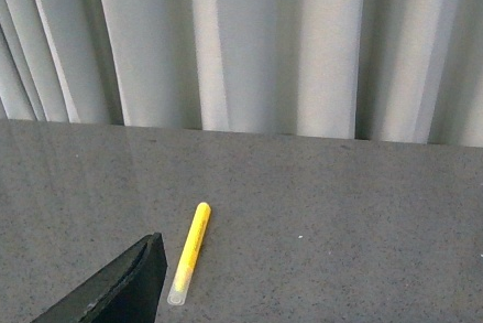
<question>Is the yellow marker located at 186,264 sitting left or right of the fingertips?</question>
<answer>Left, judging by the image.</answer>
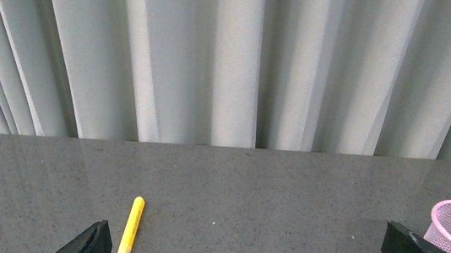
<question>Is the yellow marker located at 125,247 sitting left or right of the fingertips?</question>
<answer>Left, judging by the image.</answer>
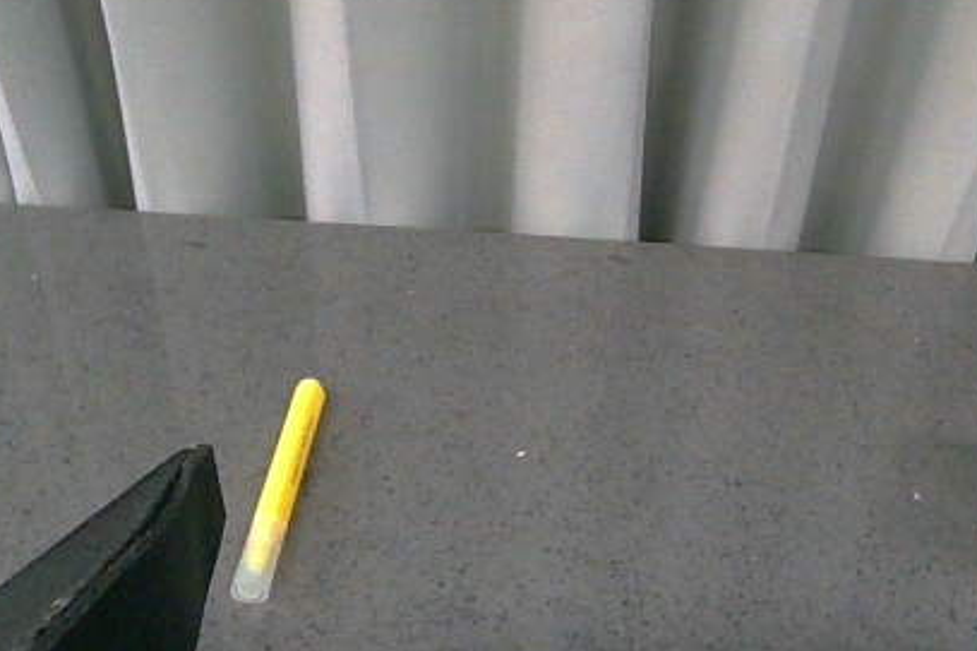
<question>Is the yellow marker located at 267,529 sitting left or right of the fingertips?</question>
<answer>Left, judging by the image.</answer>
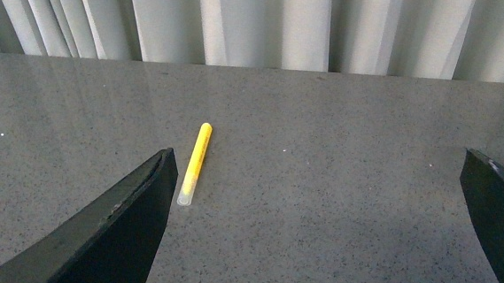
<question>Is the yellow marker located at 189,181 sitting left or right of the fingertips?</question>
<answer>Left, judging by the image.</answer>
